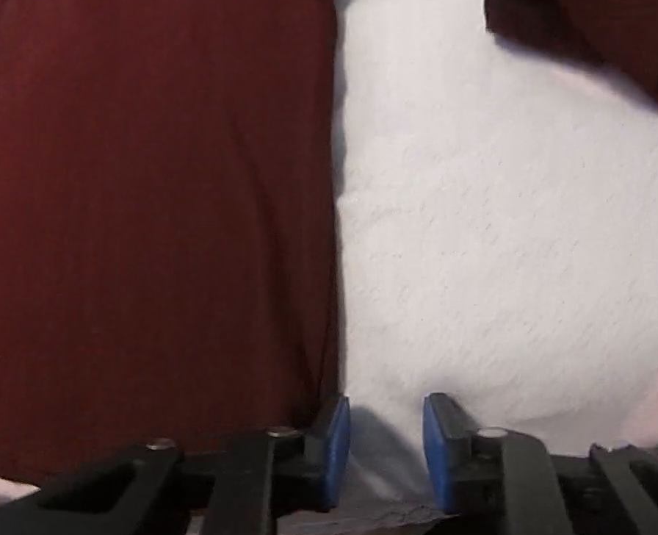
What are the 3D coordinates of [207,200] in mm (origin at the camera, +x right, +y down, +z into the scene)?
(-47, -26, 209)

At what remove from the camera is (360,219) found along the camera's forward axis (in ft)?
0.612

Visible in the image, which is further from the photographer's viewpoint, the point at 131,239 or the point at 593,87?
the point at 131,239

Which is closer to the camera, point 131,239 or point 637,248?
point 637,248

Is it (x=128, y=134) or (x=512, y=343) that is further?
(x=128, y=134)

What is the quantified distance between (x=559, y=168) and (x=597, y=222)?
22 millimetres

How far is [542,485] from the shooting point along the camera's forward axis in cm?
7.2

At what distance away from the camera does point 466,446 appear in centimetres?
9.3

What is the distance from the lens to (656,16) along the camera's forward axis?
0.456 ft

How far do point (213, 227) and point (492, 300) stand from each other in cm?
10.5

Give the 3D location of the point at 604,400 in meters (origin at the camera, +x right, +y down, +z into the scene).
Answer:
(0.081, 0.040, 0.145)

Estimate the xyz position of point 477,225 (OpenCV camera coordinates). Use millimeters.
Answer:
(47, -13, 168)

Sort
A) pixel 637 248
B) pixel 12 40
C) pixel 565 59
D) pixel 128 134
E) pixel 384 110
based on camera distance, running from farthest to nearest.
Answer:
pixel 12 40
pixel 128 134
pixel 384 110
pixel 565 59
pixel 637 248

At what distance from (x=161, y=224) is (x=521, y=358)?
14.7 centimetres

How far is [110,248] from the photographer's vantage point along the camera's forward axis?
228 millimetres

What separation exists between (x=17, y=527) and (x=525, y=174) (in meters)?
0.163

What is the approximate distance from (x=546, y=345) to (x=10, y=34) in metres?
0.452

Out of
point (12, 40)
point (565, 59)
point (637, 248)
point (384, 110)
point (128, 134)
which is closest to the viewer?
point (637, 248)

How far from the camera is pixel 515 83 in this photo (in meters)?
0.178

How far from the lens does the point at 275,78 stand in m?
0.213

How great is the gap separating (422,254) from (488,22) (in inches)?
3.43

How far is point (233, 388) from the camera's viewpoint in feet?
0.588

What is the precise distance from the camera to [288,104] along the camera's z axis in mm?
205
